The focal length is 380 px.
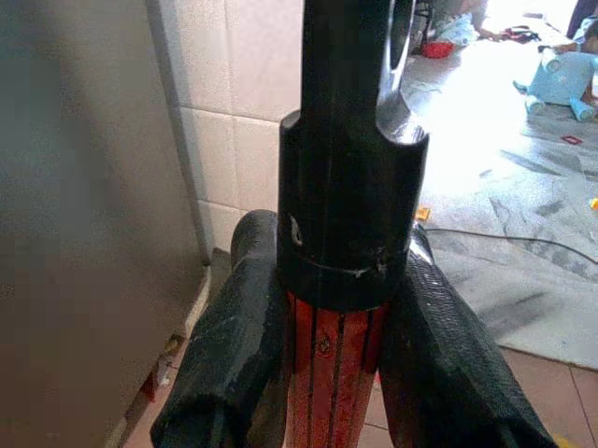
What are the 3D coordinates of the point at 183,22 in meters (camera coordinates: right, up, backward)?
(-0.208, 0.349, -0.664)

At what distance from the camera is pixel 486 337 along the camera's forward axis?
0.197 feet

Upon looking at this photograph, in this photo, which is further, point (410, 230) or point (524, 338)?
point (524, 338)

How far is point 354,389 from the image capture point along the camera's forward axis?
8.4 cm

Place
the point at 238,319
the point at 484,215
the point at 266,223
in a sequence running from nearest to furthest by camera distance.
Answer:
the point at 238,319 → the point at 266,223 → the point at 484,215

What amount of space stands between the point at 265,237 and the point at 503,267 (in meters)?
1.174

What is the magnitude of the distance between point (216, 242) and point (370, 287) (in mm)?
941

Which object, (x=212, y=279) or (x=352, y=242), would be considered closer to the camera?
(x=352, y=242)

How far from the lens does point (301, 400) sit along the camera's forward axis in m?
0.090

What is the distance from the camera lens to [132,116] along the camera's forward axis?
0.575 meters

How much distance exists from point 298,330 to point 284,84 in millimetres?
658

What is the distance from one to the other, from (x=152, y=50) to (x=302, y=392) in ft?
2.083

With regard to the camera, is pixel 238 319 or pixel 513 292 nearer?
pixel 238 319

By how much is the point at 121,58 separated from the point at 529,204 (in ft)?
4.368

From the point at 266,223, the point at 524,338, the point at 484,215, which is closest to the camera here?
the point at 266,223

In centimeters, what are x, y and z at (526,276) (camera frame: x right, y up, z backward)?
(63.2, -15.5, -106.8)

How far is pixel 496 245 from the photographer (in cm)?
116.7

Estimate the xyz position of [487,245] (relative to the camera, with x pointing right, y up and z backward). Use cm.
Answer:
(56.6, -7.4, -116.2)

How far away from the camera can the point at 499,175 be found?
1468mm

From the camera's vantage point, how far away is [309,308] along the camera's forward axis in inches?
2.74

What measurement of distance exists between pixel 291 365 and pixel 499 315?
1038 mm

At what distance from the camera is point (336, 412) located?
0.089m

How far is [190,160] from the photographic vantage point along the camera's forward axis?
33.18 inches
